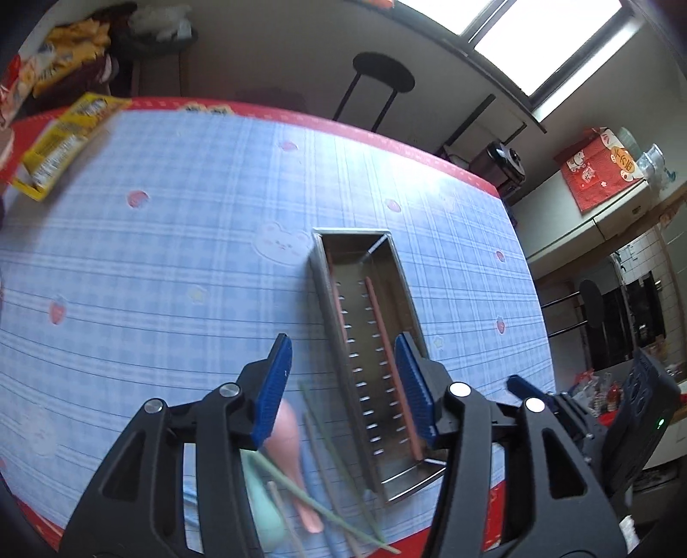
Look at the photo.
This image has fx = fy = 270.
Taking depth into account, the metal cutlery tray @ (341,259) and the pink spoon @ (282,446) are 0.209 metres apart.
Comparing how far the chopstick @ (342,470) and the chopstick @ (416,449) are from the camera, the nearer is the chopstick @ (342,470).
